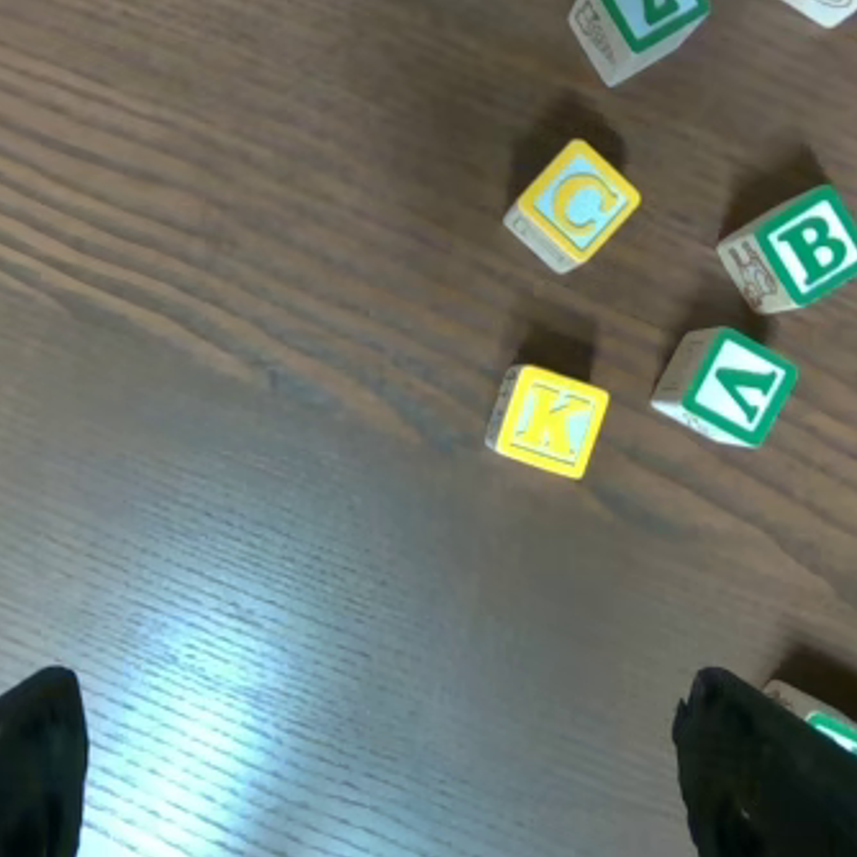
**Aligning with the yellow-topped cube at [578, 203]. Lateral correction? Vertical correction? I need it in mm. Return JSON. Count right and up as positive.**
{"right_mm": 65, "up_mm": 17}

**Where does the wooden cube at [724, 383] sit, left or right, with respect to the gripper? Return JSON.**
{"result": "right"}

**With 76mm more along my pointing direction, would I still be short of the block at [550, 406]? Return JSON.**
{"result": true}

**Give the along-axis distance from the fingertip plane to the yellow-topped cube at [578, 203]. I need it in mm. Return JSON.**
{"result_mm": 200}

